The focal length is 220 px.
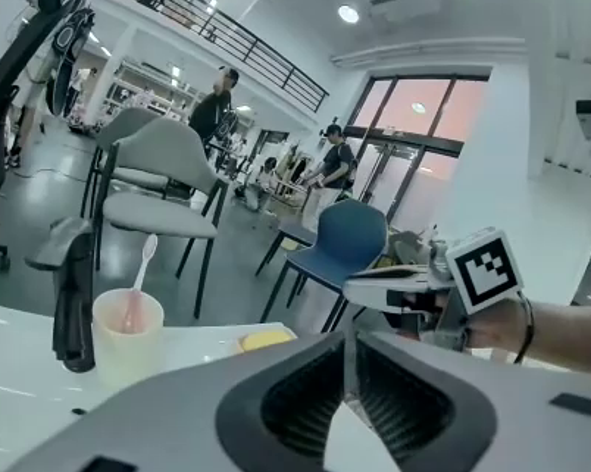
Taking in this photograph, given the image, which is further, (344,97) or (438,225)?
(344,97)

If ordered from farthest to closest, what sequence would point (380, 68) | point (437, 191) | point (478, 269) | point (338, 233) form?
1. point (380, 68)
2. point (437, 191)
3. point (338, 233)
4. point (478, 269)

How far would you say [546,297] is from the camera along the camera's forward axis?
161.3cm

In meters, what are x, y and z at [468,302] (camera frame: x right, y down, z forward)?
(0.152, 0.064, 0.158)

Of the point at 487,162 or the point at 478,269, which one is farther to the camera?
the point at 487,162

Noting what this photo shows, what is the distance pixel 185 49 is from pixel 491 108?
601.4 centimetres

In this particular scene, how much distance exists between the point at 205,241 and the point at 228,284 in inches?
23.73

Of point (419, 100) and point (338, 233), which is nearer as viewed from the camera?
point (338, 233)

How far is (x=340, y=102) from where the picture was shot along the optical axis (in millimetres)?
5215

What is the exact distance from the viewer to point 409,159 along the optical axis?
3.862 metres

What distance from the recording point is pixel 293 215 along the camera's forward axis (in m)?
4.089

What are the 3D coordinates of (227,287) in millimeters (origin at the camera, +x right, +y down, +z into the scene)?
(-429, 318, 1399)

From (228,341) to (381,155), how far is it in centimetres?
492.0

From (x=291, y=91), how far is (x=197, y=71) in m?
2.358

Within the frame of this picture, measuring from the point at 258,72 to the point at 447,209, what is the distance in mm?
5083

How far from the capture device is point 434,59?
3246 millimetres

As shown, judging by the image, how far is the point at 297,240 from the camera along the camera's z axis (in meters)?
1.529

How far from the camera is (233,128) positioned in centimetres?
261.4

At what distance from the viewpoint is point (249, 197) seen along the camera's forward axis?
138.61 inches

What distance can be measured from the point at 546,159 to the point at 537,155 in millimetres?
595

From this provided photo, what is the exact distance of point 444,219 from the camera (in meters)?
2.875

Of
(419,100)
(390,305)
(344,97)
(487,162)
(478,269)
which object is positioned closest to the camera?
(478,269)

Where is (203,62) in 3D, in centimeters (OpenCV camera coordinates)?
(-219.6, -365.9, 407.9)
